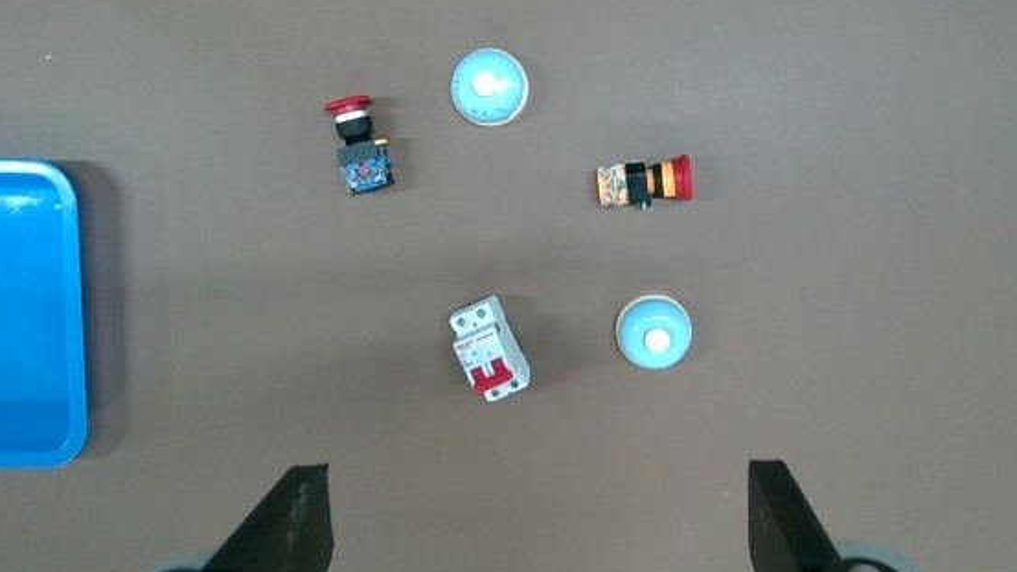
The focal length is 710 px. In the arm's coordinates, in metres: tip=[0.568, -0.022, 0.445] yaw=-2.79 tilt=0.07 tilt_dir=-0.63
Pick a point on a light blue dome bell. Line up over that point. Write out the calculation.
Light blue dome bell: pixel (651, 328)
Spot straight below the gripper: (589, 256)
Gap right in the image ≈ 0.052 m
Gap up in the image ≈ -0.056 m
Image right, in the arm's axes = (cos(yaw), sin(yaw)) = (cos(-2.79), sin(-2.79)) = (-0.939, -0.344)
Image up, in the arm's axes = (-sin(yaw), cos(yaw)) = (0.344, -0.939)
Move = gap right × image right + gap up × image up = 0.052 × (-0.939, -0.344) + (-0.056) × (0.344, -0.939) = (-0.068, 0.035) m
Goal = tip + move = (0.568, -0.022) + (-0.068, 0.035) = (0.500, 0.013) m
Distance to move = √((-0.068)² + 0.035²) = 0.076 m
Lined up before moving (within 0.02 m)? 0.076 ≥ 0.02, so no
